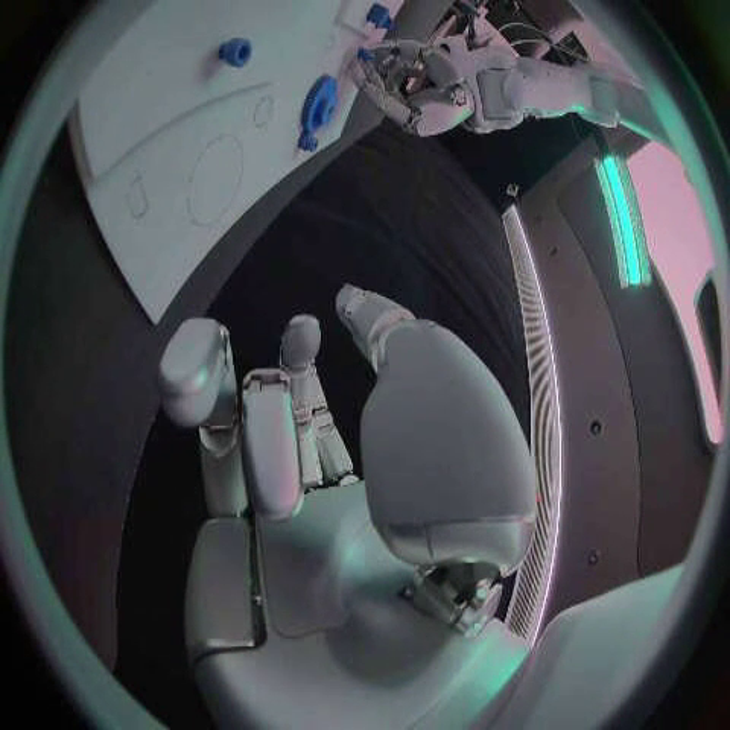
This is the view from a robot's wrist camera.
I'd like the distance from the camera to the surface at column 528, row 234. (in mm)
1733 millimetres
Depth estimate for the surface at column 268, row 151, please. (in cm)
15.5 centimetres
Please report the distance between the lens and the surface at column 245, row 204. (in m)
0.176 metres
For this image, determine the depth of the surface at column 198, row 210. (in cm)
11.2 centimetres
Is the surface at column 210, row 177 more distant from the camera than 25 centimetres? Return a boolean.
False
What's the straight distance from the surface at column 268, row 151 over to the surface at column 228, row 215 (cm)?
6.8 centimetres
